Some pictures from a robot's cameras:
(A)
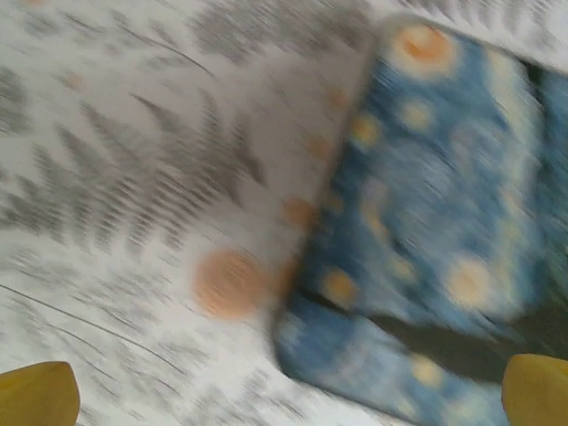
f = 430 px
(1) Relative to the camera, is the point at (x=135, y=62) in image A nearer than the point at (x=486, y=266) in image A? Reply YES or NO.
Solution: NO
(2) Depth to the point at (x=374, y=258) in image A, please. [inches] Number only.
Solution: 6.9
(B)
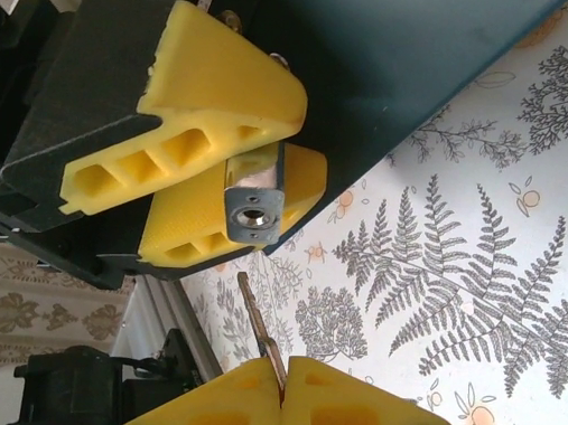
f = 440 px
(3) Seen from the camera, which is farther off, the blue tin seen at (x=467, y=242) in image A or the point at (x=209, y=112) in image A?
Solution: point at (x=209, y=112) in image A
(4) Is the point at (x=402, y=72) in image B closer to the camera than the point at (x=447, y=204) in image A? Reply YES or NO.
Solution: YES
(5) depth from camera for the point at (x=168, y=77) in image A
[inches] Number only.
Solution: 10.7
